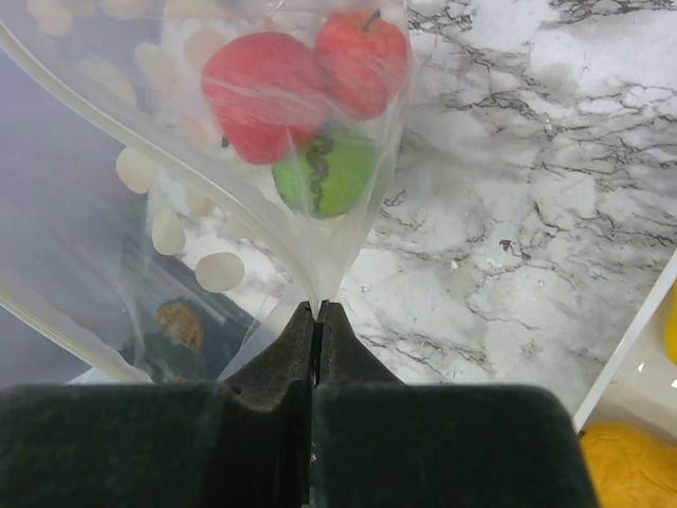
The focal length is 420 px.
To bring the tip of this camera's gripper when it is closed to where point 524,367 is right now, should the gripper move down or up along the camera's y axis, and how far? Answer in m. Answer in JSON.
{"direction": "down", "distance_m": 0.067}

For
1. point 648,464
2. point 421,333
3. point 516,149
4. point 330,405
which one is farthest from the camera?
point 421,333

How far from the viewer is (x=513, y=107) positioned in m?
0.298

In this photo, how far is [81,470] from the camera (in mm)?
29

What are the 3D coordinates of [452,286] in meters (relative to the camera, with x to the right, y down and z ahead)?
(0.093, 0.025, 0.349)

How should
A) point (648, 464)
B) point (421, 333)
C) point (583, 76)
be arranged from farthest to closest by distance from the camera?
1. point (421, 333)
2. point (583, 76)
3. point (648, 464)

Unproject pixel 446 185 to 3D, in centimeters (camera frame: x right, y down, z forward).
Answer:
(8.6, -5.8, 33.8)

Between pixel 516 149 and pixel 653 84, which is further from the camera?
pixel 516 149

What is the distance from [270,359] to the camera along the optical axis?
91 millimetres

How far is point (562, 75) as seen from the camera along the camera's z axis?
0.276 meters

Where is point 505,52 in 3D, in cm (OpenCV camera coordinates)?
(11.8, -14.7, 29.6)

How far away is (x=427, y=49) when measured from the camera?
33.0 centimetres

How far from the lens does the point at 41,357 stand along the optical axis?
0.681 m

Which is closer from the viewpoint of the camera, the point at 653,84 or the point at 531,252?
the point at 653,84

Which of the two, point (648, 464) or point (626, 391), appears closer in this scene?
point (648, 464)

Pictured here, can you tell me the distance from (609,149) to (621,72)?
0.154ft

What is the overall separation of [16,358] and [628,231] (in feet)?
2.685

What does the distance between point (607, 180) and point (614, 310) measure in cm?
8.8

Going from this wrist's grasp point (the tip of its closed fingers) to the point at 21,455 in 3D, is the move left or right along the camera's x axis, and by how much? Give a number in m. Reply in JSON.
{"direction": "left", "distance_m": 0.017}

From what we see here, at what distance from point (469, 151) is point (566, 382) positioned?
0.189 m

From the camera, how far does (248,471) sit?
49 millimetres

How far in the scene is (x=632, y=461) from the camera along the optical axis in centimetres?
23.9

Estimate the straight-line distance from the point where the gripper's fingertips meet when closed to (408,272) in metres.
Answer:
0.233

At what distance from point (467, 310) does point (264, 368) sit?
0.939 feet

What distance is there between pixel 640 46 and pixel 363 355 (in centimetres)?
28.0

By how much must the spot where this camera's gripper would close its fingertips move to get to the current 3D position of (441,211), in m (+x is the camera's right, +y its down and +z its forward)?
(0.089, -0.058, 0.196)

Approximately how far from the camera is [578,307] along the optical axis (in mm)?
293
